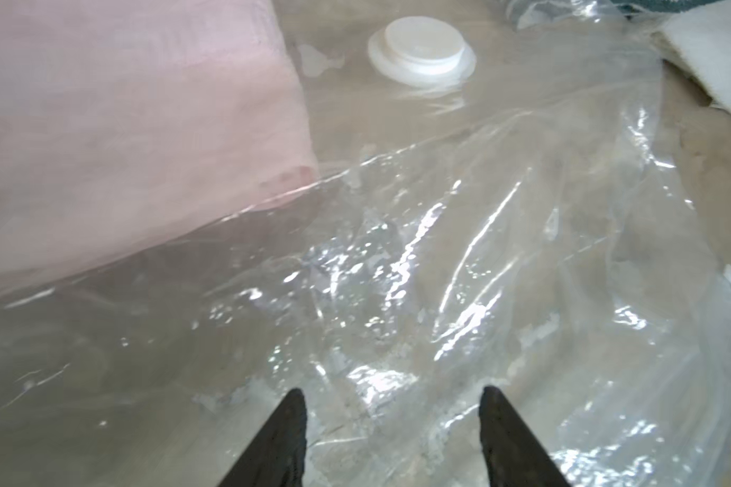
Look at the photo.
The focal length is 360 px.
Operator: Which vertical edge of the picture, right or left, is nearest to the cloth at pixel 724,42? Answer in JSON.
Robot: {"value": "right"}
Operator: What sign is the cloth at pixel 724,42's horizontal offset from centre if rightward counts as positive, positive or negative? Answer in JSON.
Robot: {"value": "positive"}
